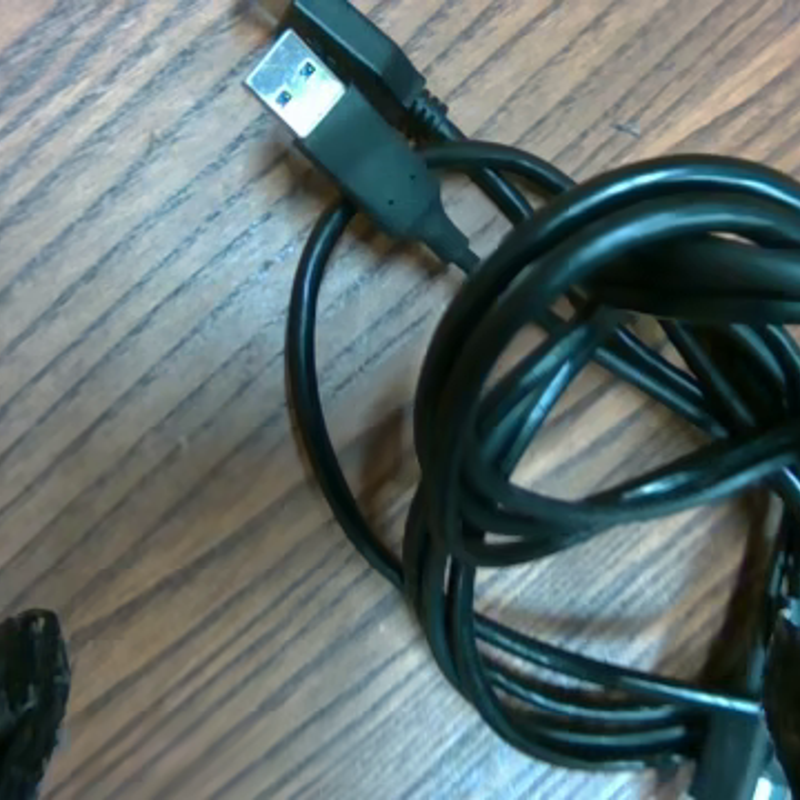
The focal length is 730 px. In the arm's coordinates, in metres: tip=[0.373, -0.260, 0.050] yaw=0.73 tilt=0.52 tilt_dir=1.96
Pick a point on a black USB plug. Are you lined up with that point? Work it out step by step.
Black USB plug: pixel (354, 145)
Going straight down, the gripper lands at: (374, 572)
Gap right in the image ≈ -0.008 m
Gap up in the image ≈ 0.080 m
Image right, in the arm's axes = (cos(yaw), sin(yaw)) = (cos(0.73), sin(0.73)) = (0.745, 0.667)
Image up, in the arm's axes = (-sin(yaw), cos(yaw)) = (-0.667, 0.745)
Move = gap right × image right + gap up × image up = -0.008 × (0.745, 0.667) + 0.080 × (-0.667, 0.745) = (-0.059, 0.054) m
Target = tip + move = (0.373, -0.260) + (-0.059, 0.054) = (0.314, -0.206) m
Distance to move = √((-0.059)² + 0.054²) = 0.080 m
Lined up (within 0.02 m)? 0.080 ≥ 0.02, so no
